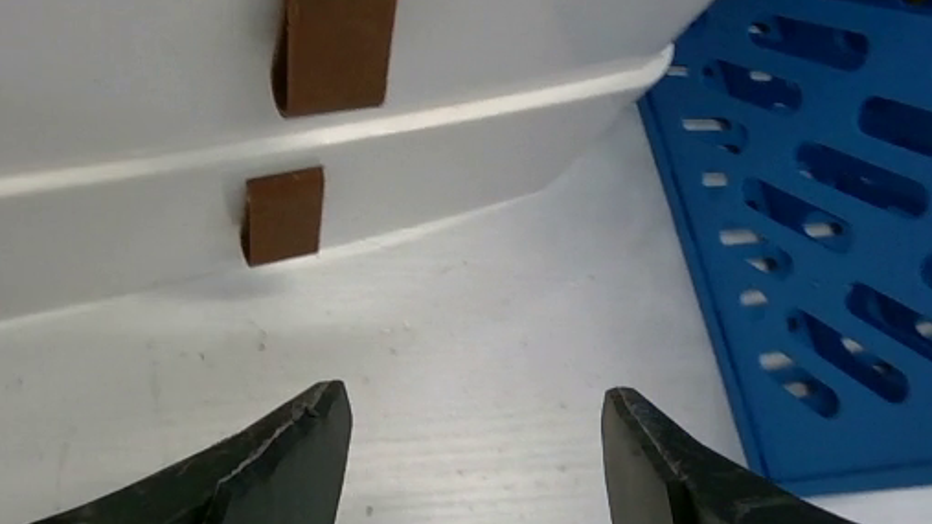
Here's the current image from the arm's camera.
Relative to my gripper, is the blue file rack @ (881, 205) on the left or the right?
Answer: right
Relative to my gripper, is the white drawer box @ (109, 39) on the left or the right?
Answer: left
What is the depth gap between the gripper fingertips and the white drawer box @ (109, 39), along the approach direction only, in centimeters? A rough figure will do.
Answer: 3
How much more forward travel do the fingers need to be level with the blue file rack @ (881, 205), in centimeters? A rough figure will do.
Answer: 10
